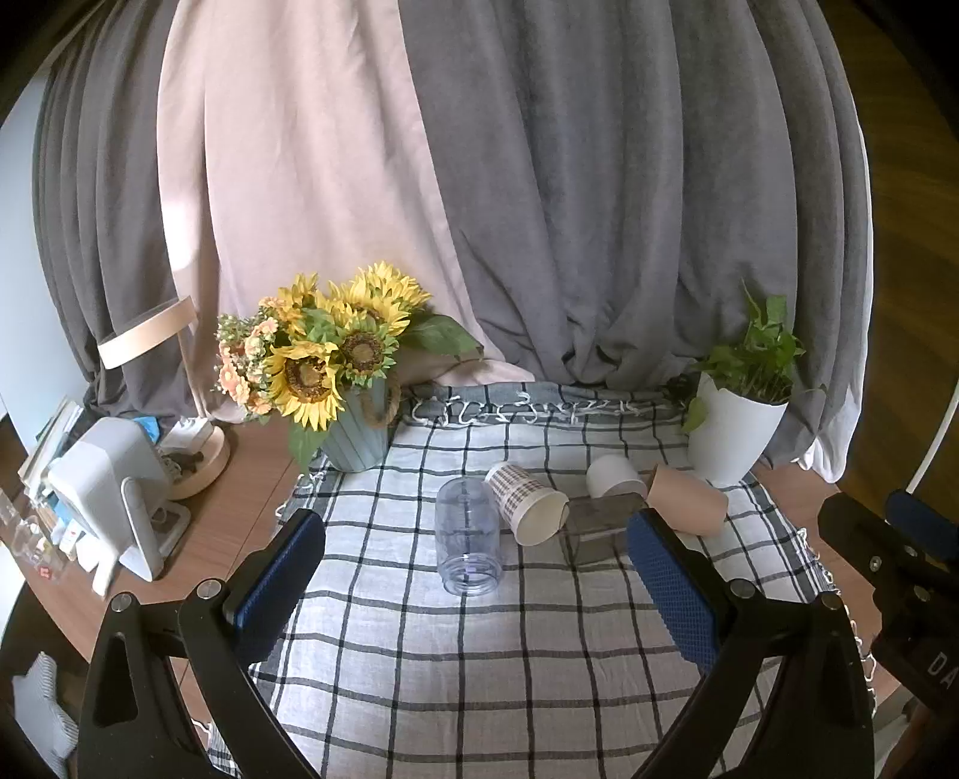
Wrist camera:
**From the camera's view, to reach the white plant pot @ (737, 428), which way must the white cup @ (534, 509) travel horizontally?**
right

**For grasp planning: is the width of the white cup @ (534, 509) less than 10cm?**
yes

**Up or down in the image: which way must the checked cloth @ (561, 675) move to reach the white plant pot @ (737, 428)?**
up

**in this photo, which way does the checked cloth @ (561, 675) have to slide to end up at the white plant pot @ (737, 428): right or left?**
right

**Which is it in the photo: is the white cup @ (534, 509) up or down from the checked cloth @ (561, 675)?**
up

